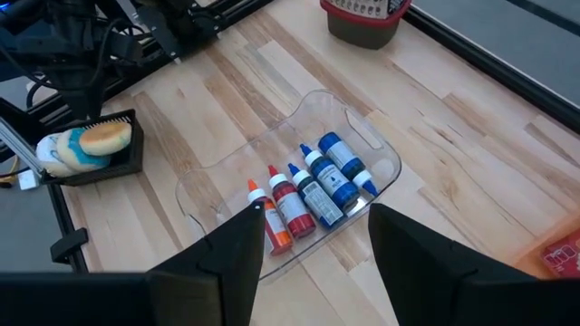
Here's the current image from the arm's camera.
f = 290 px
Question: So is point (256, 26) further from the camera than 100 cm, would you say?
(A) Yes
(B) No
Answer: (B)

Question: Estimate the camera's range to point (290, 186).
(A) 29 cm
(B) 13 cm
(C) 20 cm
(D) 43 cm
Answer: (D)

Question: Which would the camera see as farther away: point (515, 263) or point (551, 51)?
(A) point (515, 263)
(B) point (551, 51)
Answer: (B)

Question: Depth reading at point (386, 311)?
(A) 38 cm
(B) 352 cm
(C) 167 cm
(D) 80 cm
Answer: (A)

